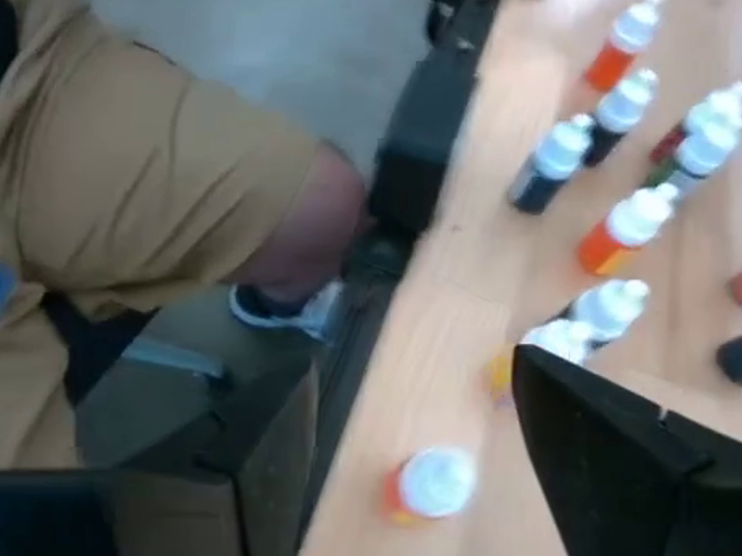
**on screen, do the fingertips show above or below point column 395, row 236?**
below

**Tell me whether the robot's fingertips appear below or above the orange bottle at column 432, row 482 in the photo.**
above

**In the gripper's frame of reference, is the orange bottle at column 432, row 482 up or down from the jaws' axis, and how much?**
down 40 mm

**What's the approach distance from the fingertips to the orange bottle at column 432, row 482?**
9 mm

